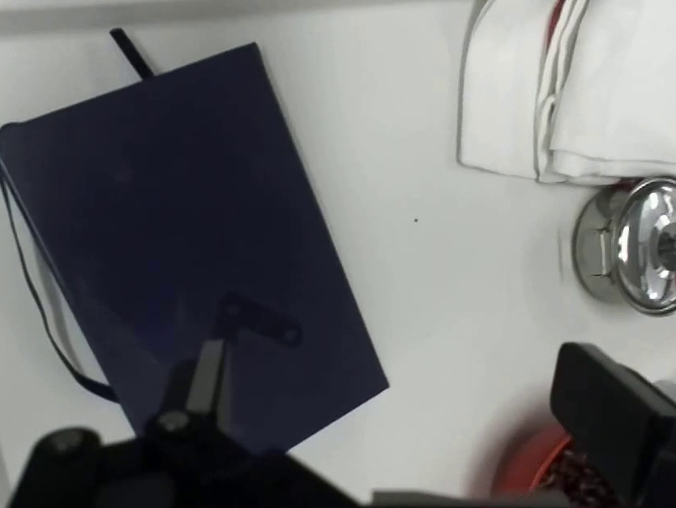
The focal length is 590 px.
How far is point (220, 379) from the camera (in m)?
0.135
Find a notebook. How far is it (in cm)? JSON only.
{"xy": [152, 175], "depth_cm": 29.3}
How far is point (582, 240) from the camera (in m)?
0.423
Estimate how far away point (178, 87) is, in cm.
29.6
